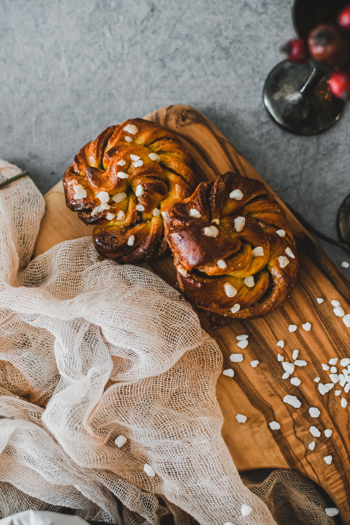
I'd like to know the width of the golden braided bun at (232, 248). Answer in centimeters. 9.3 centimetres
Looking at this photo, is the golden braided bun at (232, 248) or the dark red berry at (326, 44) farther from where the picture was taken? the golden braided bun
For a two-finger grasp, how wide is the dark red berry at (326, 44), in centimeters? 1.9 centimetres
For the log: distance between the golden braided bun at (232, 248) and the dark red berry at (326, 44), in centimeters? 12.2 centimetres
